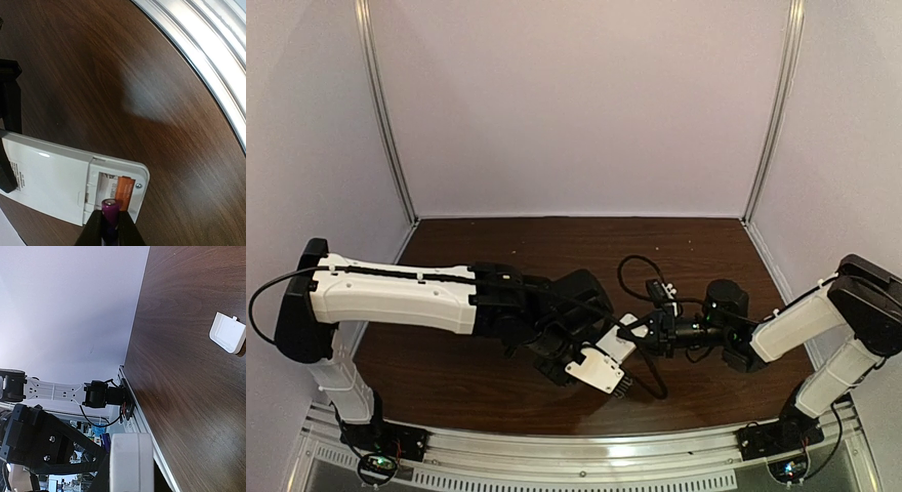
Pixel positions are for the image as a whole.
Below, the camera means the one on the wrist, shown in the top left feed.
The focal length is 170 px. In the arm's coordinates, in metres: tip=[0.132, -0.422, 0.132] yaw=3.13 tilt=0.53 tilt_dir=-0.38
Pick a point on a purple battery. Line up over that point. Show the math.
Purple battery: pixel (110, 209)
Spot straight below the gripper: (110, 217)
Gap right in the picture: about 0.003 m
Gap up in the picture: about 0.013 m
Picture right, in the arm's axes = (cos(yaw), sin(yaw)) = (cos(3.13), sin(3.13)) = (-1.000, 0.012)
Picture up, in the arm's axes = (-sin(yaw), cos(yaw)) = (-0.012, -1.000)
Move = gap right * picture right + gap up * picture up = 0.003 * (-1.000, 0.012) + 0.013 * (-0.012, -1.000) = (-0.003, -0.013) m
New position = tip + move = (0.132, -0.422) + (-0.003, -0.013) = (0.129, -0.435) m
Length of the move = sqrt((-0.003)^2 + (-0.013)^2) = 0.013 m
Already lined up (within 0.02 m)? 0.013 < 0.02, so yes
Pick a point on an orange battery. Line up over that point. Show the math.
Orange battery: pixel (125, 190)
Spot straight below the gripper: (110, 217)
Gap right in the picture: about 0.004 m
Gap up in the picture: about 0.015 m
Picture right, in the arm's axes = (cos(yaw), sin(yaw)) = (cos(3.13), sin(3.13)) = (-1.000, 0.012)
Picture up, in the arm's axes = (-sin(yaw), cos(yaw)) = (-0.012, -1.000)
Move = gap right * picture right + gap up * picture up = 0.004 * (-1.000, 0.012) + 0.015 * (-0.012, -1.000) = (-0.004, -0.015) m
New position = tip + move = (0.132, -0.422) + (-0.004, -0.015) = (0.128, -0.437) m
Length of the move = sqrt((-0.004)^2 + (-0.015)^2) = 0.016 m
Already lined up (within 0.02 m)? 0.016 < 0.02, so yes
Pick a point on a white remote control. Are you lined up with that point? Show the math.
White remote control: pixel (50, 177)
Spot straight below the gripper: (110, 217)
Gap right in the picture: about -0.040 m
Gap up in the picture: about 0.019 m
Picture right, in the arm's axes = (cos(yaw), sin(yaw)) = (cos(3.13), sin(3.13)) = (-1.000, 0.012)
Picture up, in the arm's axes = (-sin(yaw), cos(yaw)) = (-0.012, -1.000)
Move = gap right * picture right + gap up * picture up = -0.040 * (-1.000, 0.012) + 0.019 * (-0.012, -1.000) = (0.040, -0.019) m
New position = tip + move = (0.132, -0.422) + (0.040, -0.019) = (0.172, -0.441) m
Length of the move = sqrt(0.040^2 + (-0.019)^2) = 0.044 m
Lined up (within 0.02 m)? 0.044 >= 0.02, so no
